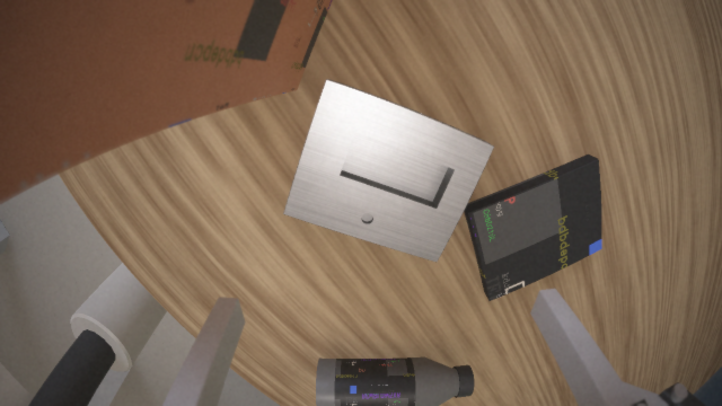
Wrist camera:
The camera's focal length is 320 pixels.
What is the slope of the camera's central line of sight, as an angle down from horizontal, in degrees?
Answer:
68 degrees.
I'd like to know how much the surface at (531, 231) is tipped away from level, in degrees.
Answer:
0 degrees.
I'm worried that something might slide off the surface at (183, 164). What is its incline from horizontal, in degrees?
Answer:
0 degrees.
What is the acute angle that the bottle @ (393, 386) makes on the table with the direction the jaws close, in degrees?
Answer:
1 degree.
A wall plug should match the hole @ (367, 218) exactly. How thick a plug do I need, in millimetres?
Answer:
7 millimetres.
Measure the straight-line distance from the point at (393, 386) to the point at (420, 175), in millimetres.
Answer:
166 millimetres.
